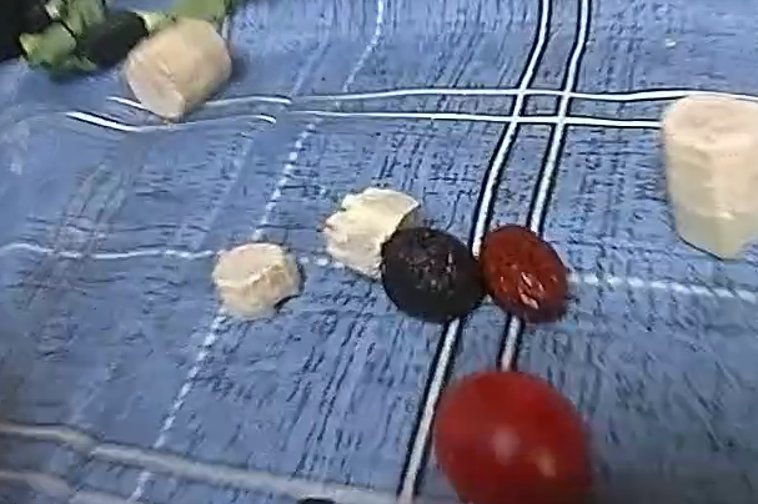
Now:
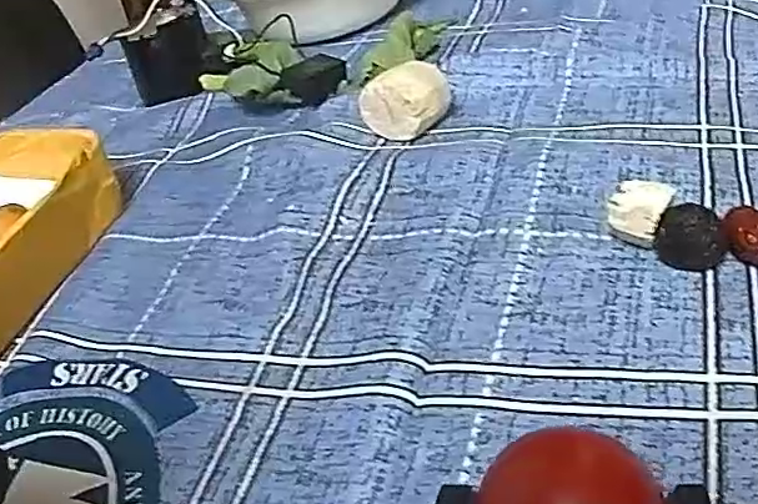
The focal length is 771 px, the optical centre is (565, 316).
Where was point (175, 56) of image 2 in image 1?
[2, 17]
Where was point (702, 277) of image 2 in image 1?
[441, 332]
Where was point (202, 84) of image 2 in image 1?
[23, 46]
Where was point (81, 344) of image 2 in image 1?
out of view
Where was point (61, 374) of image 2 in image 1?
out of view
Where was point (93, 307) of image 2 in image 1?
out of view
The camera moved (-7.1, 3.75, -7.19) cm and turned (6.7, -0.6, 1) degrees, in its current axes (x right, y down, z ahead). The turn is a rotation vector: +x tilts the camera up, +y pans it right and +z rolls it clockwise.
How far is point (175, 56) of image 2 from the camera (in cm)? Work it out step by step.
In image 1: (2, 17)
Lens distortion: too large to triangulate
Depth ≈ 39.4 cm
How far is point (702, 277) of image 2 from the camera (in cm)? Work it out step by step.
In image 1: (441, 332)
Lens distortion: small
Without the rotation = (441, 332) rotated by (-6.7, 0.6, -1) degrees = (449, 425)
Disparity in x = 449 - 702 = -253 px
Pixels from centre = 449 - 565 = -116 px
Depth = (focal length * move right - pixels from centre * move ahead) / disparity = (771 * (-7.1) - (-116) * (-7.19)) / (-253) = (-5474.1 - 834.04) / (-253) = -6308.14 / (-253) = 24.9 cm
